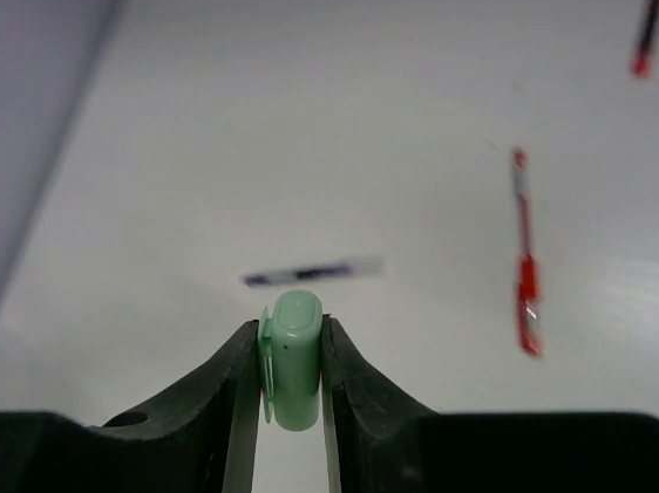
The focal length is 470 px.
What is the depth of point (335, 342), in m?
0.119
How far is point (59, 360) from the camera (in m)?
0.556
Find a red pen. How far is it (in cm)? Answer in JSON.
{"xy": [525, 289], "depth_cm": 31.4}
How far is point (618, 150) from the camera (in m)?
0.306
